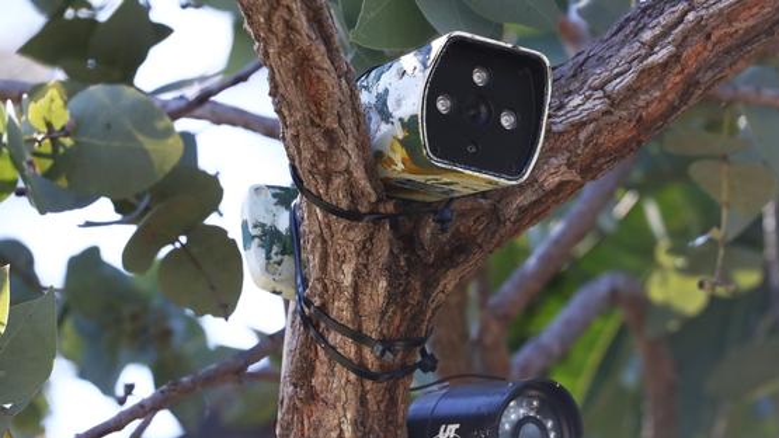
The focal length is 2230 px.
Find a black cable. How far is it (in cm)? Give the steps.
Location: (348, 332)
Edge pixels: (289, 225), (404, 376)
Apparent size = √((404 - 289)² + (376 - 225)²) = 190 px
Physical size ≈ 9.4 cm
Depth = focal length × physical size / apparent size = 2230 × 9.4 / 190 = 110.3 cm
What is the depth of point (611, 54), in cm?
114.4
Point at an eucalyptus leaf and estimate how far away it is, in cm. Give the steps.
Location: (118, 142)
Edge pixels: (54, 166), (171, 124)
Apparent size = √((171 - 54)² + (166 - 124)²) = 124 px
Physical size ≈ 6.9 cm
Depth = focal length × physical size / apparent size = 2230 × 6.9 / 124 = 124.1 cm
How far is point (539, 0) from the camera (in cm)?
121.6
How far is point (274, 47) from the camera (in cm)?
102.7
